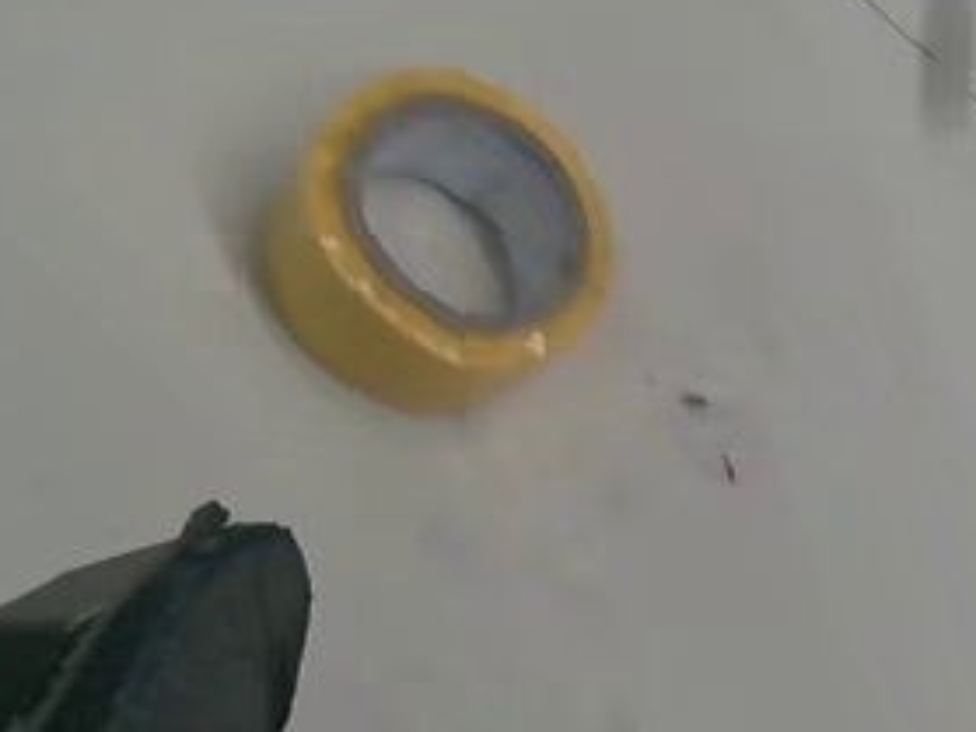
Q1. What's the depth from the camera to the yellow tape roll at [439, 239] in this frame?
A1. roughly 19.5 cm

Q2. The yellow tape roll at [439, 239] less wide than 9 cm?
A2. yes

